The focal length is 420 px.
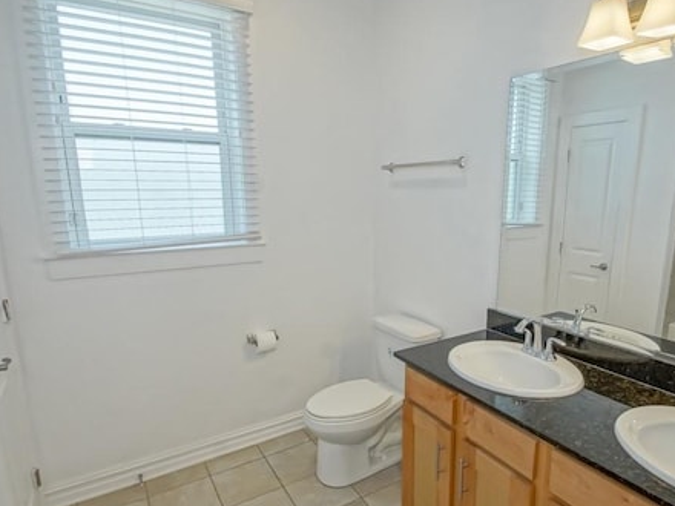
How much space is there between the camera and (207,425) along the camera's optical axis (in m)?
2.44

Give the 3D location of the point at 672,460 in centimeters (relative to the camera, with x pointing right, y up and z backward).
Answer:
(87, -54, -100)

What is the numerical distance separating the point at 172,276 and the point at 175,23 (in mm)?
1204

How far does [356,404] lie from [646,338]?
1283 mm

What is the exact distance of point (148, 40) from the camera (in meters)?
2.06

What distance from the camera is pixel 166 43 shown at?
210 cm

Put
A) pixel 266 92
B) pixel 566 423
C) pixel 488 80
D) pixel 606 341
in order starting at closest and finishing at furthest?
pixel 566 423 < pixel 606 341 < pixel 488 80 < pixel 266 92

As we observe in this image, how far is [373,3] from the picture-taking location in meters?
2.51

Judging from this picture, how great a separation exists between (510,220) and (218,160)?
4.89 ft

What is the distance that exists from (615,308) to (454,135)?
3.54 ft

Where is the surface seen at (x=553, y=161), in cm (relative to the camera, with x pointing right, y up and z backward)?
(89, 37, -164)

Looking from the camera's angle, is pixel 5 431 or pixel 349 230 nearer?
pixel 5 431

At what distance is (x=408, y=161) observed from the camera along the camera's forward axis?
2360 millimetres

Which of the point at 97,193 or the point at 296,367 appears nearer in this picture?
the point at 97,193

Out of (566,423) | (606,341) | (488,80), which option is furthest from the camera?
(488,80)

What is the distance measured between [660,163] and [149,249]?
7.09ft

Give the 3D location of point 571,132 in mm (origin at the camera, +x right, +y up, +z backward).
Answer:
(921, 472, -1560)

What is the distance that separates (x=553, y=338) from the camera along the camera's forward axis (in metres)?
1.55

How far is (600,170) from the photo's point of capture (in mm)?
1459

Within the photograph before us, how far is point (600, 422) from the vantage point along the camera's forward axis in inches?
43.1

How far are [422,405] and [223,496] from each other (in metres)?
1.21

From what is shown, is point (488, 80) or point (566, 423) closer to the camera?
point (566, 423)

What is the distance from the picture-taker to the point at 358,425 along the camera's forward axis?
1.98 m
